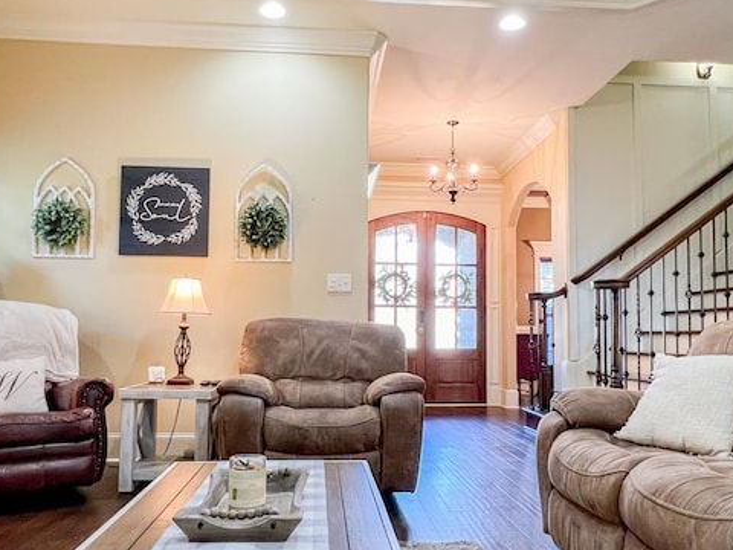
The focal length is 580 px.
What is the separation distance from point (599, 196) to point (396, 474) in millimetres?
3420

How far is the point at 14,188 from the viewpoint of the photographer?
400 cm

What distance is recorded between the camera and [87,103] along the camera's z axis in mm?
4095

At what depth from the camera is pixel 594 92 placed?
4.93 meters

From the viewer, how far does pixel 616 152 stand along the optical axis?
520cm

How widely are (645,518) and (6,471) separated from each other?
277 centimetres

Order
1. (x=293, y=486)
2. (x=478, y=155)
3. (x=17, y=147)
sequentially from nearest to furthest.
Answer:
1. (x=293, y=486)
2. (x=17, y=147)
3. (x=478, y=155)

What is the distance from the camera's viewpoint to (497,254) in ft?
24.1

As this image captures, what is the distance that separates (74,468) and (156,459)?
0.67 meters

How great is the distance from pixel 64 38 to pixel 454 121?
3.39 metres

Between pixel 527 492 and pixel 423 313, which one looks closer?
pixel 527 492

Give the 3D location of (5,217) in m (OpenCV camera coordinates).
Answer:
(-2.45, -0.38, 3.98)

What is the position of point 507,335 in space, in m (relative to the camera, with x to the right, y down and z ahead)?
(1.75, 0.75, 7.14)

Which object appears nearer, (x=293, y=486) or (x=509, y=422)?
(x=293, y=486)

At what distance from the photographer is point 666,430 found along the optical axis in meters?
2.02

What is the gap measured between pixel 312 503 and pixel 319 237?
2692 mm

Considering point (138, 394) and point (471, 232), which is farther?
point (471, 232)

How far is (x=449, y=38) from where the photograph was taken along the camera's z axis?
13.3 feet

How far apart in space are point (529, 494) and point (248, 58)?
3.41 meters

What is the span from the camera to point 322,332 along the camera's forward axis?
11.9 ft

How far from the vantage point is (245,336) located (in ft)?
11.9

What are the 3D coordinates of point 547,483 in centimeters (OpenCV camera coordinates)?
(72, 83, 226)

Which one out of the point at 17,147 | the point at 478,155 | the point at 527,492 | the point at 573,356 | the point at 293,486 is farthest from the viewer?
the point at 478,155
